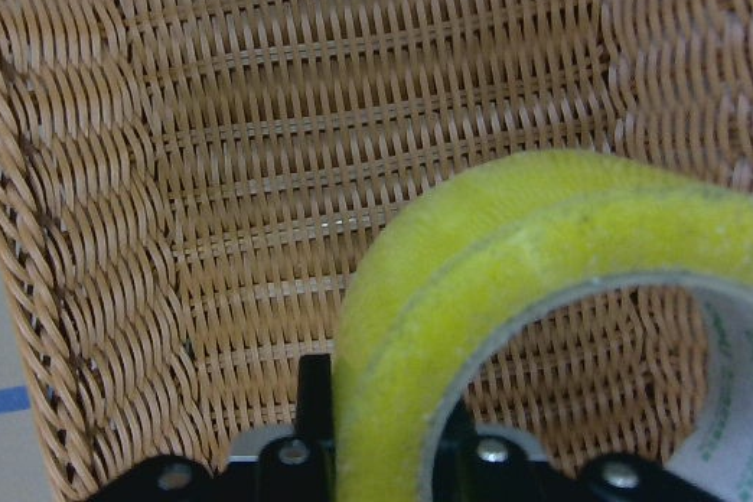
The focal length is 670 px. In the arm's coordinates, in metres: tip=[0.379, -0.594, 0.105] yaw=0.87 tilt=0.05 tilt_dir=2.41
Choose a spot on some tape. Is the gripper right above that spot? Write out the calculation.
Tape: pixel (651, 228)
Spot straight below the gripper: (371, 398)
Error right in the picture ≈ 0.051 m
Error up in the picture ≈ 0.046 m
Picture right, in the arm's axes = (cos(yaw), sin(yaw)) = (cos(0.87), sin(0.87)) = (0.645, 0.764)
Picture up, in the arm's axes = (-sin(yaw), cos(yaw)) = (-0.764, 0.645)
Move = error right · picture right + error up · picture up = 0.051 · (0.645, 0.764) + 0.046 · (-0.764, 0.645) = (-0.002, 0.069) m
New position = tip + move = (0.379, -0.594) + (-0.002, 0.069) = (0.377, -0.525) m
Distance to move = √((-0.002)² + 0.069²) = 0.069 m
Lined up (within 0.02 m)? 0.069 ≥ 0.02, so no
